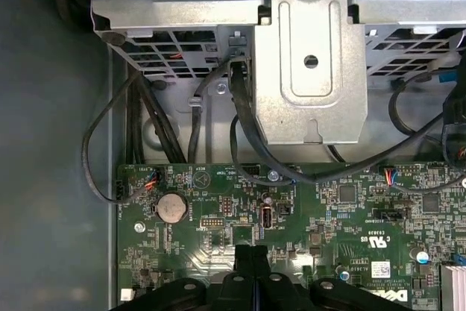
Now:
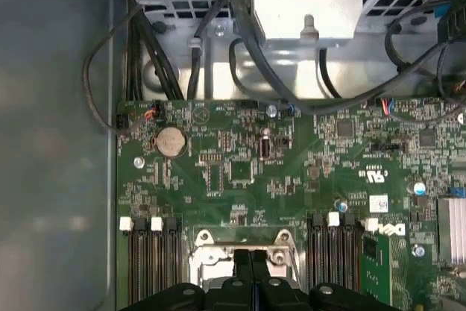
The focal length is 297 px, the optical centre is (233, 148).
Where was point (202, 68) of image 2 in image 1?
[203, 126]
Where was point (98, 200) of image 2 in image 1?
[98, 271]
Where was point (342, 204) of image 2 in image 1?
[344, 273]
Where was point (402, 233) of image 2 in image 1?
[405, 299]
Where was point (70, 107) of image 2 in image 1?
[69, 194]
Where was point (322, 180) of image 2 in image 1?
[324, 245]
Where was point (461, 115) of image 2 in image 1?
[465, 179]
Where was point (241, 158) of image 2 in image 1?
[242, 223]
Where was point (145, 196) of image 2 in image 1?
[146, 261]
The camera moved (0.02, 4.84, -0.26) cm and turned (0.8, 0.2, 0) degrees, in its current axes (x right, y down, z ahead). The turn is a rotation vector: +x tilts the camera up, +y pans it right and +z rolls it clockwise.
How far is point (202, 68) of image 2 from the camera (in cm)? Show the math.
Same point in image 1: (203, 126)
Lens distortion: small
With the camera's turn undone = (203, 126) rotated by (-0.8, -0.2, 0) degrees = (202, 130)
Shift in y = 130 - 68 = 62 px
Pixels from centre = 130 - 148 = -18 px
Depth = (focal length * move down - pixels from centre * move ahead) / shift = (297 * 4.84 - (-18) * (-0.26)) / 62 = (1437.48 - 4.68) / 62 = 1432.8 / 62 = 23.1 cm
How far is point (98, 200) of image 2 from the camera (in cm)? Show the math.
Same point in image 1: (98, 271)
Lens distortion: small
With the camera's turn undone = (98, 271) rotated by (-0.8, -0.2, 0) degrees = (96, 276)
Shift in y = 276 - 200 = 76 px
Pixels from centre = 276 - 148 = 128 px
Depth = (focal length * move down - pixels from centre * move ahead) / shift = (297 * 4.84 - 128 * (-0.26)) / 76 = (1437.48 - (-33.28)) / 76 = 1470.76 / 76 = 19.4 cm
